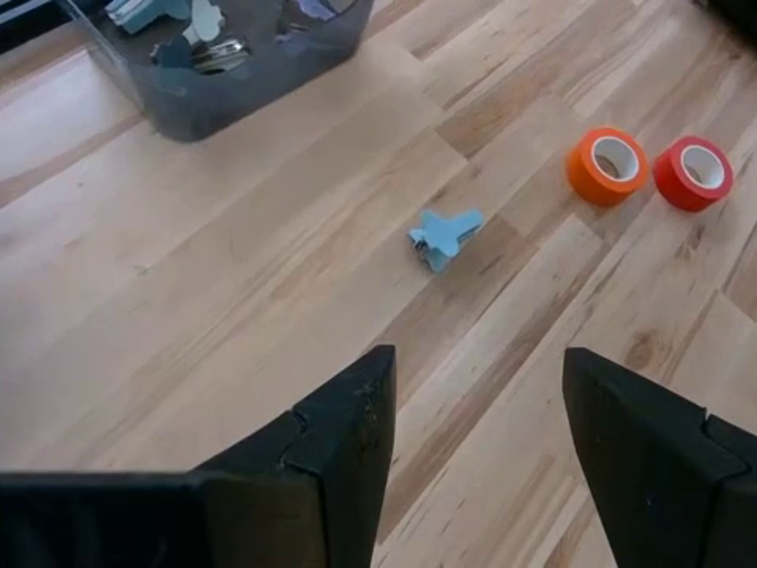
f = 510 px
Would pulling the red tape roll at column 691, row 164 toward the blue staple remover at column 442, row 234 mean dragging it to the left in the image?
yes
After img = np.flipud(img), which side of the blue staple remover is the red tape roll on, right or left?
right
